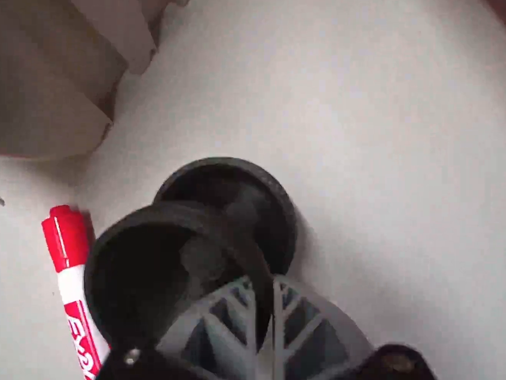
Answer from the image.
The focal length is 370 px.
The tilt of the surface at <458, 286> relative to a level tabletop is 0°.
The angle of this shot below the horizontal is 80°.
